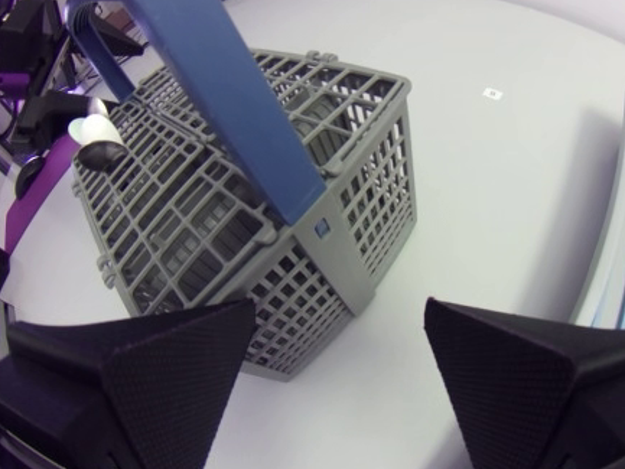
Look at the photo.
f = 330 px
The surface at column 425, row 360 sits 18.0 cm from the camera.
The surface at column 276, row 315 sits 13.9 cm from the camera.
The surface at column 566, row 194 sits 19.5 cm from the camera.
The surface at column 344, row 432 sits 17.4 cm from the camera.
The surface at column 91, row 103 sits 20.0 cm from the camera.
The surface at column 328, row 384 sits 19.2 cm from the camera.
